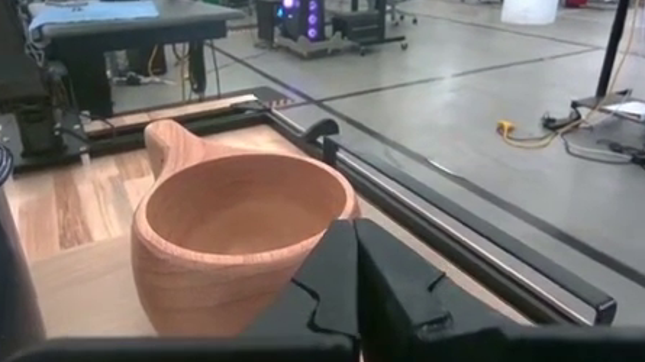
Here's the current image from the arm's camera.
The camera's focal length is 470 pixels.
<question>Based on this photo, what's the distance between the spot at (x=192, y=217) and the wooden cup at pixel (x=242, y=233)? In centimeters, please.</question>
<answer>2.7 centimeters</answer>
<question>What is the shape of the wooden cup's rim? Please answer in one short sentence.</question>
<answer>The rim of the wooden cup is round.</answer>
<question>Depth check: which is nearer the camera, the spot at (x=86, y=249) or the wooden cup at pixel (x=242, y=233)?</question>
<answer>The wooden cup at pixel (x=242, y=233)</answer>
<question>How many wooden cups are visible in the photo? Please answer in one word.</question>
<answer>One</answer>
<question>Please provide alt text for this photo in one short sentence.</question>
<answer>A wooden cup stands on a wooden surface in front of a black gripper, with a grey workshop floor beyond.</answer>
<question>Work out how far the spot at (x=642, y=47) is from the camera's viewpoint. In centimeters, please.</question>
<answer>393.8 centimeters</answer>
